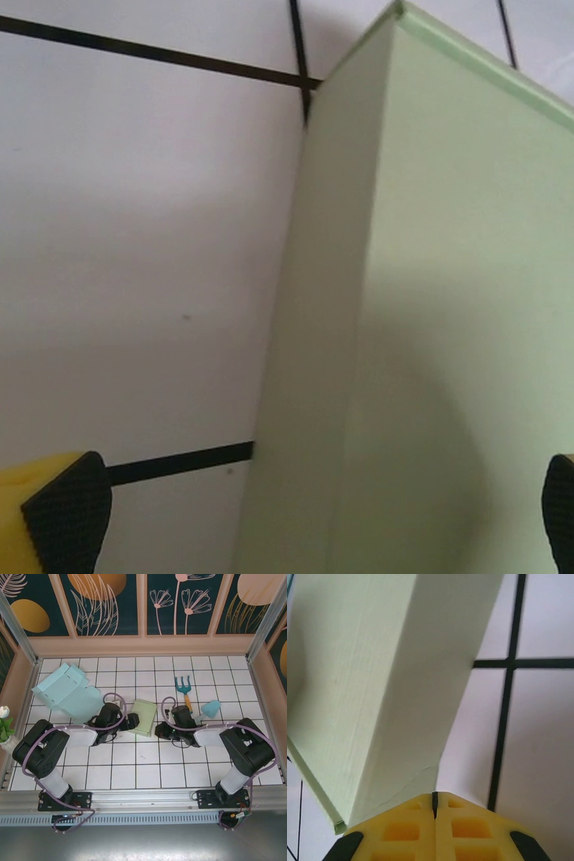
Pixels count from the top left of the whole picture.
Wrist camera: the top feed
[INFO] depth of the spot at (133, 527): 107 mm.
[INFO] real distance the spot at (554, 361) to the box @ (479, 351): 24 mm.
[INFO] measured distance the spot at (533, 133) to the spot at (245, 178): 76 mm.
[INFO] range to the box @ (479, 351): 106 mm.
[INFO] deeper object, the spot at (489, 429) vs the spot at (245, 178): The spot at (245, 178).
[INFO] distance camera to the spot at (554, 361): 116 mm.
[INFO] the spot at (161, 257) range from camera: 123 mm.
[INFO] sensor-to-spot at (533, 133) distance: 131 mm.
